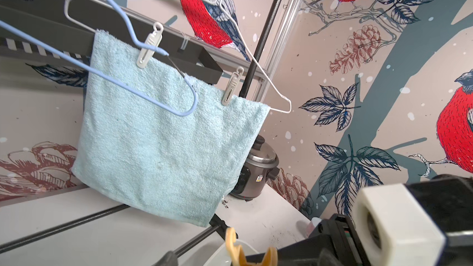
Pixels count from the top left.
Q1. From the camera's own point of view, is the white clothespin @ (154, 37) toward its right or left?
A1. left

Q2. Turn this photo upside down. Is the gripper then to the left or right of the white clothespin @ (154, 37)?
A2. left

